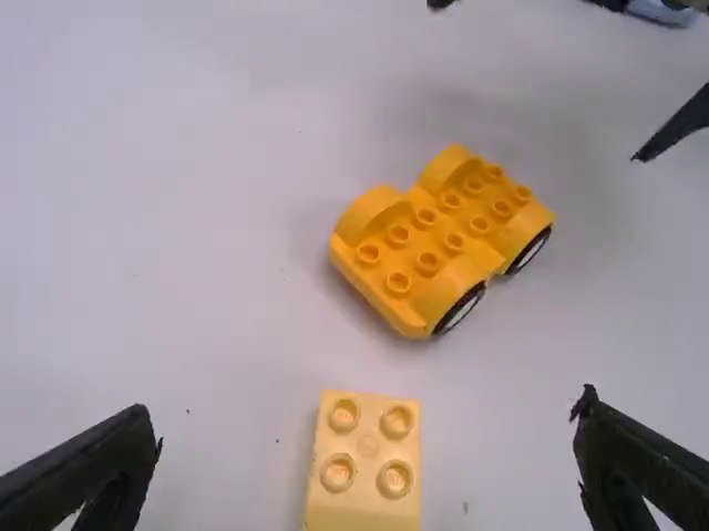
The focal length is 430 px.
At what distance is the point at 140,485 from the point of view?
0.088 meters

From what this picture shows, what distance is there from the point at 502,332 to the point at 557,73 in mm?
234

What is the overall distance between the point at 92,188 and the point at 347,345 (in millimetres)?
134

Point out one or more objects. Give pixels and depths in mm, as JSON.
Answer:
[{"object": "pale yellow brick", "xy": [366, 448], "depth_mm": 125}]

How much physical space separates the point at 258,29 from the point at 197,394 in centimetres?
25.0

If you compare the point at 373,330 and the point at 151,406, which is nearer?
the point at 151,406

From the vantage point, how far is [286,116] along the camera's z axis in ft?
0.786

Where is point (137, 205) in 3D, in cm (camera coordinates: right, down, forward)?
(-10.0, -2.9, 18.9)

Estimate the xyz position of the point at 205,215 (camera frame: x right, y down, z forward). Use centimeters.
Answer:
(-7.0, -2.4, 19.2)

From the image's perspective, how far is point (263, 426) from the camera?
0.475 ft

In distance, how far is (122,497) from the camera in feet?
0.271

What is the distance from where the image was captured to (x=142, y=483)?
8.9 cm

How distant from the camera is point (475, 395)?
16.2 cm

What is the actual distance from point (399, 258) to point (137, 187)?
4.89 inches

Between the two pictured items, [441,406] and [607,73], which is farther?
[607,73]

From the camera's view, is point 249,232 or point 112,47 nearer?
point 249,232

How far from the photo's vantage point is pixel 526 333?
0.182 m

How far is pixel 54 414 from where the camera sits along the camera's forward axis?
137mm
